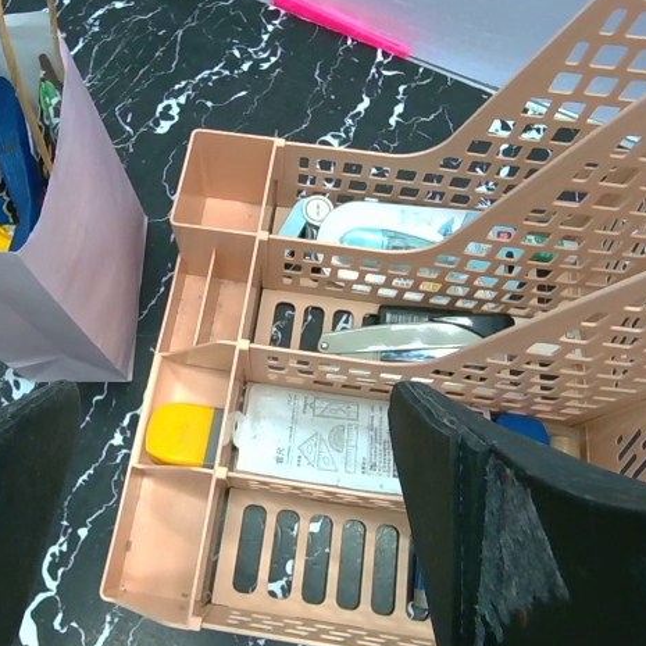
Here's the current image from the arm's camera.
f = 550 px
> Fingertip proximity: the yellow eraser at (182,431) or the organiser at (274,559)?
yellow eraser
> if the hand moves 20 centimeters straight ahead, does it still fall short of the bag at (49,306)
no
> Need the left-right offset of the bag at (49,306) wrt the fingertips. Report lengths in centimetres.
left by 10.4
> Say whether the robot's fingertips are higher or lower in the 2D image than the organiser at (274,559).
higher
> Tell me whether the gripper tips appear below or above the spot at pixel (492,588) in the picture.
above
